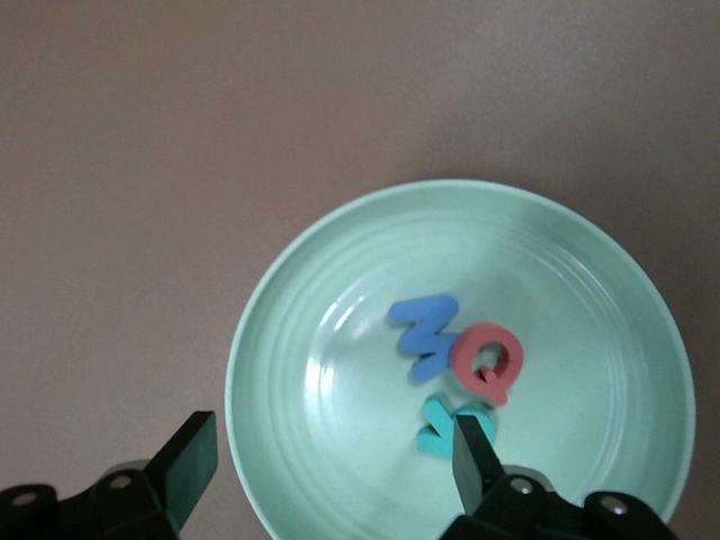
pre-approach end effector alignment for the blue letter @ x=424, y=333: 1.5 inches right; 1.2 inches up.
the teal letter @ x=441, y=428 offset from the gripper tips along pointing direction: 1.6 inches.
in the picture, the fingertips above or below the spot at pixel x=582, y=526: Above.
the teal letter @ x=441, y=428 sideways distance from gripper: 1.9 inches right.
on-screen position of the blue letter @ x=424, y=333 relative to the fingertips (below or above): Above.
